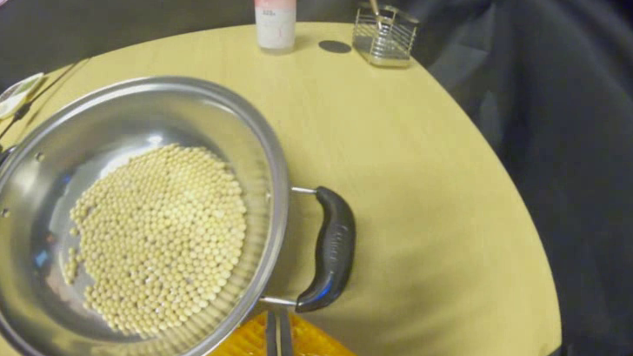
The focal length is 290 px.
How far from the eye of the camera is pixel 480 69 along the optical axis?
622mm

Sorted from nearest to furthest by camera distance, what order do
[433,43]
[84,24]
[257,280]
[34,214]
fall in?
[257,280] < [34,214] < [84,24] < [433,43]

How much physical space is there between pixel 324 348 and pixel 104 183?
0.256 metres

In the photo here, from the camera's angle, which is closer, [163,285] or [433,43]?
[163,285]

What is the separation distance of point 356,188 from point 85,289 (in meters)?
0.264

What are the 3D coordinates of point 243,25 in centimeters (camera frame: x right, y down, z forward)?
(-13.9, -37.2, 50.0)

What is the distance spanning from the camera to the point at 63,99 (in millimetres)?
317

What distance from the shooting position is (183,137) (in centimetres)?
24.7

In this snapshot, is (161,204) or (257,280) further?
(161,204)

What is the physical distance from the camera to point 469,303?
0.642 ft

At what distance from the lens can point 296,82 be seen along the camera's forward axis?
361 millimetres

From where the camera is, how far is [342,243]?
0.201 m

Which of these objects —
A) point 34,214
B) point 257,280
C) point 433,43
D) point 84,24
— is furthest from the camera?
point 433,43

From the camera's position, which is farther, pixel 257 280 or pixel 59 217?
pixel 59 217

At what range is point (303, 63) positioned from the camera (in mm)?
399

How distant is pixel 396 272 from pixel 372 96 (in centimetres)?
25.8

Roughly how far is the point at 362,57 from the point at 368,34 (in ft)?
0.179

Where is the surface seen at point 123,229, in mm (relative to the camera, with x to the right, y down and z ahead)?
(-164, 47, 194)

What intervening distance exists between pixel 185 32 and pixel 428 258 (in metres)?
0.614

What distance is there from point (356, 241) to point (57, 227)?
0.286 meters

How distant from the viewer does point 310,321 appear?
177 mm

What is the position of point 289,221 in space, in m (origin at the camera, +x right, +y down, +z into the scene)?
(-0.022, 0.041, 0.228)

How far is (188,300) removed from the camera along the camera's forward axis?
0.550ft
